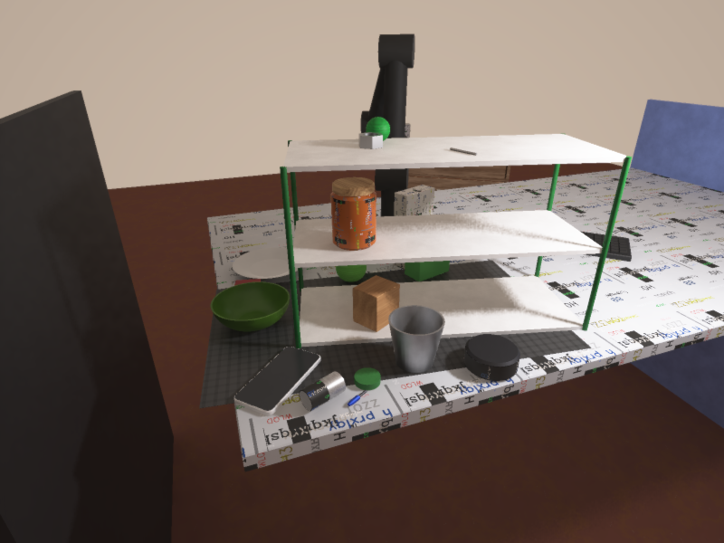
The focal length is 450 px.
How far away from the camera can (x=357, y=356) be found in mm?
757

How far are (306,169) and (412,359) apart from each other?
329 mm

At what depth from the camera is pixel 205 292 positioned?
2.689m

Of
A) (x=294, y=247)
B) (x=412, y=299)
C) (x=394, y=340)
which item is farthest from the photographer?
(x=412, y=299)

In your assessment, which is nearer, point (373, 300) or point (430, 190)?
point (373, 300)

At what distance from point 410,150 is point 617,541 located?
1.335m

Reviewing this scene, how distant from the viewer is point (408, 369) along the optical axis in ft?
2.348

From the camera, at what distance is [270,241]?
3.973 ft

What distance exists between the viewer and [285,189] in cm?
65.2

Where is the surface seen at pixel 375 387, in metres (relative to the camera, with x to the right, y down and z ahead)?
(0.020, 0.177, 0.683)

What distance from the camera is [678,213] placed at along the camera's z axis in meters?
1.385

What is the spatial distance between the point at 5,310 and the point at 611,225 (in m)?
0.875

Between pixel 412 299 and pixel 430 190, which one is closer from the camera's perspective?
pixel 412 299

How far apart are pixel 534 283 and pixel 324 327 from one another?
46.8 centimetres

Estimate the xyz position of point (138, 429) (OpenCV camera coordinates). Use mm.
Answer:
(-575, 405, 1153)

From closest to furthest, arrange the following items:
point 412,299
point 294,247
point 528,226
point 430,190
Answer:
point 294,247 < point 528,226 < point 412,299 < point 430,190

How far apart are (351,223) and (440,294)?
0.972 feet

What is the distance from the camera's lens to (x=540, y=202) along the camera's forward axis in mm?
1492

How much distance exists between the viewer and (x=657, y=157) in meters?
1.786

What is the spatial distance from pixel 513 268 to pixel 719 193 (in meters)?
1.063

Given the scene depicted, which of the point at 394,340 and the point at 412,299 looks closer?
the point at 394,340

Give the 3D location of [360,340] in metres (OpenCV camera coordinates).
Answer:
(-0.002, 0.121, 0.788)

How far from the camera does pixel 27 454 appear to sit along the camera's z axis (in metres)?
0.559
